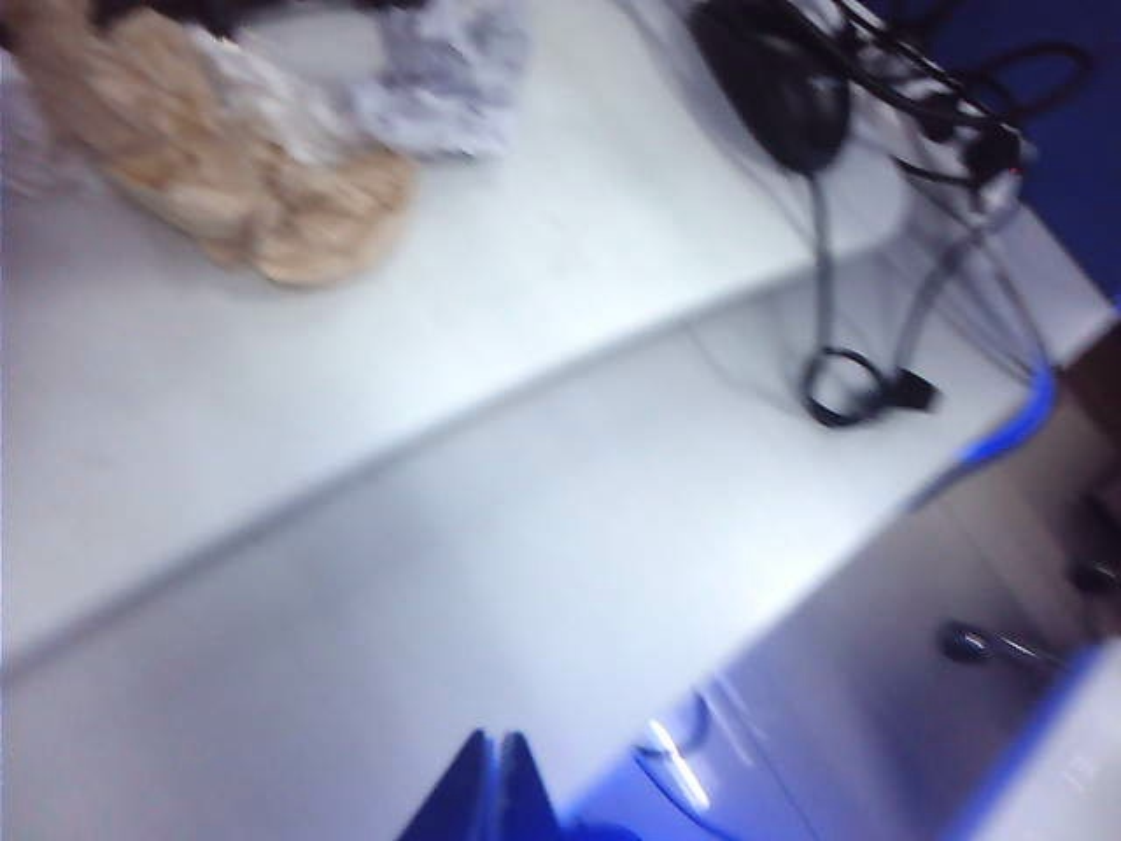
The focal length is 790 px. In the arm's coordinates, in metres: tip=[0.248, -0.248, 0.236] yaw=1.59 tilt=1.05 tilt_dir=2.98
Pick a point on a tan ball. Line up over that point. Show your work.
Tan ball: pixel (226, 165)
Going straight down, the gripper lands at: (353, 822)
Error right in the image ≈ -0.073 m
Error up in the image ≈ 0.170 m
Image right, in the arm's axes = (cos(yaw), sin(yaw)) = (cos(1.59), sin(1.59)) = (-0.019, 1.000)
Image up, in the arm's axes = (-sin(yaw), cos(yaw)) = (-1.000, -0.019)
Move = error right × image right + error up × image up = -0.073 × (-0.019, 1.000) + 0.170 × (-1.000, -0.019) = (-0.169, -0.076) m
New position = tip + move = (0.248, -0.248) + (-0.169, -0.076) = (0.079, -0.324) m
Length of the move = √((-0.169)² + (-0.076)²) = 0.185 m
Lined up before moving (within 0.02 m)? 0.185 ≥ 0.02, so no
